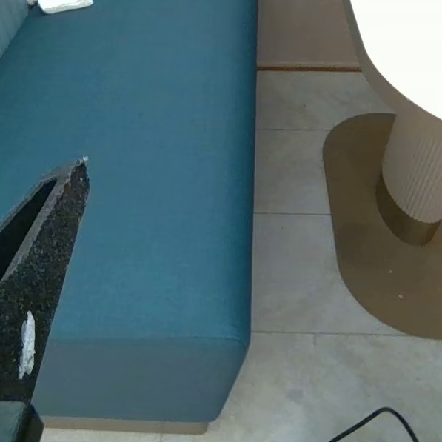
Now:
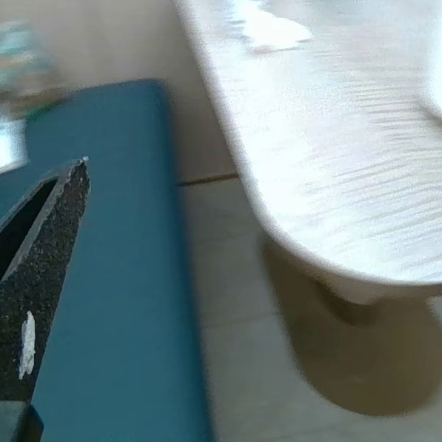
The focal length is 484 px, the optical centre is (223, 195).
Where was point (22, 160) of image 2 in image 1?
[88, 0]
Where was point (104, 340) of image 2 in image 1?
[151, 189]
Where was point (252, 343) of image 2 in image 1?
[296, 239]
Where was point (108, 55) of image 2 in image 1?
out of view
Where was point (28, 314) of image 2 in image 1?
on the gripper
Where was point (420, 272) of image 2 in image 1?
out of view
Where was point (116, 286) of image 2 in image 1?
[171, 139]
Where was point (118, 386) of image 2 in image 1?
[159, 235]
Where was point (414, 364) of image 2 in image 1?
out of view
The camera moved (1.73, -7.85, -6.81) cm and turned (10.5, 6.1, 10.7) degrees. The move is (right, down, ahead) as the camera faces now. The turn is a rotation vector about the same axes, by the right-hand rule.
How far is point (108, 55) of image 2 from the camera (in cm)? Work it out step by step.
In image 1: out of view, so can't triangulate
Depth ≈ 142.2 cm
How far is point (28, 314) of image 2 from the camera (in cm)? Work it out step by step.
In image 1: it moves with the camera, so can't triangulate
Depth ≈ 9.5 cm
